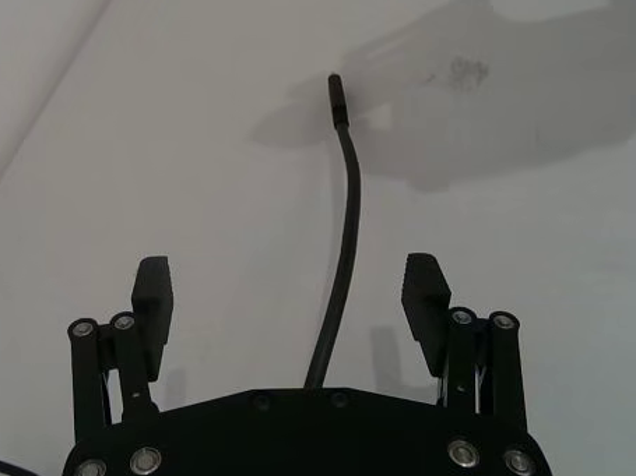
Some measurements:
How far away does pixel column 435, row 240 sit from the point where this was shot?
Close to 22.4 cm.
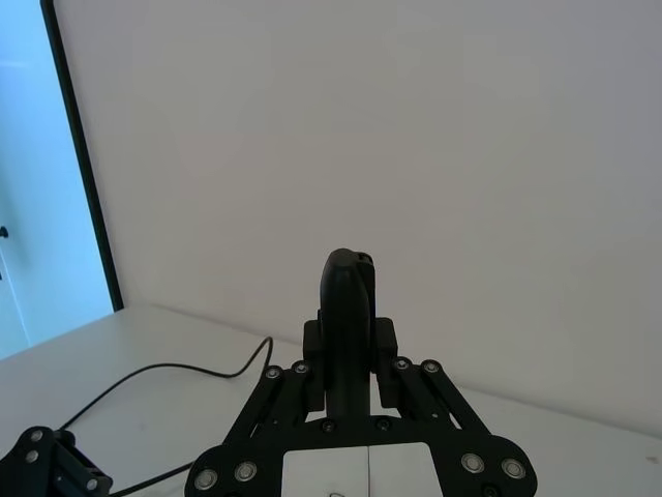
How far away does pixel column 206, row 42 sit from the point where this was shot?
Close to 56.5 cm.
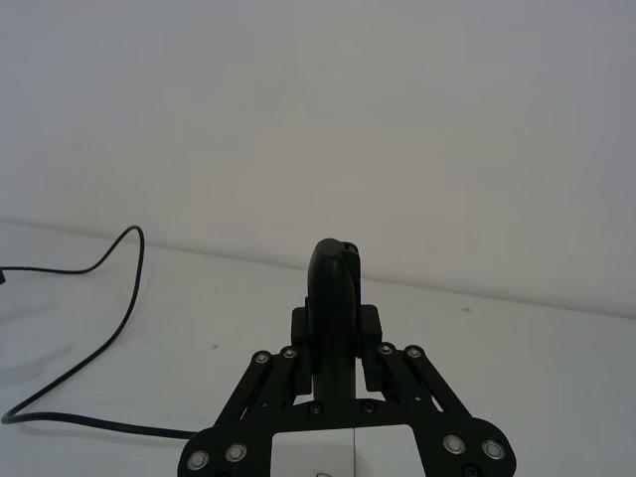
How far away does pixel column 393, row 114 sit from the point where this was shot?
Close to 41.7 cm.
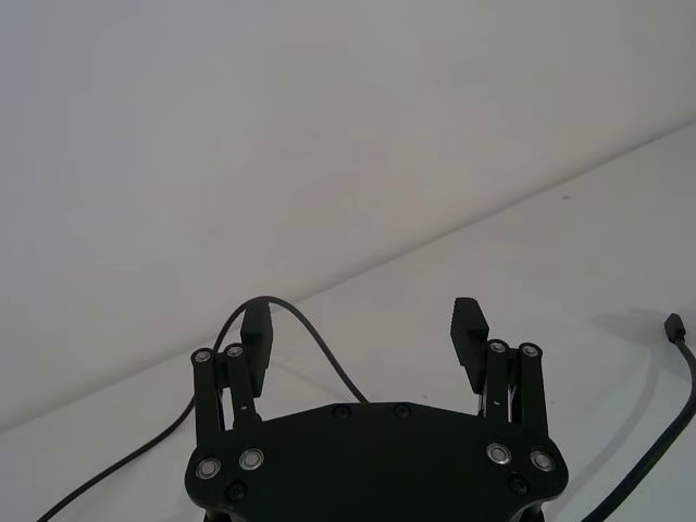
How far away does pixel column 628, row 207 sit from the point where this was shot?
Close to 50.4 cm.
